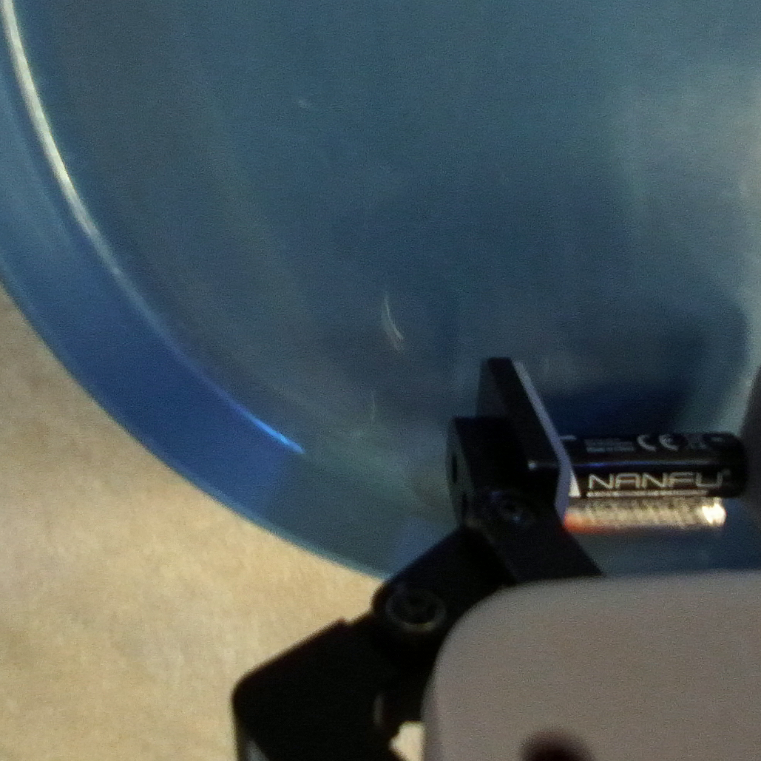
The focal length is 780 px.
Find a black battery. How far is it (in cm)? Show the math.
Position in the image: (646, 465)
Endpoints: (653, 433), (654, 497)
Size in pixels = √((654 − 653)² + (497 − 433)²) = 64 px
Actual size ≈ 1.3 cm
Distance = focal length × actual size / size in pixels = 780 × 1.3 / 64 = 15.8 cm
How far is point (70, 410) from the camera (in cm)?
18.7
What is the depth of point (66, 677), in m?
0.237
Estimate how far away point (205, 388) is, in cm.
17.0
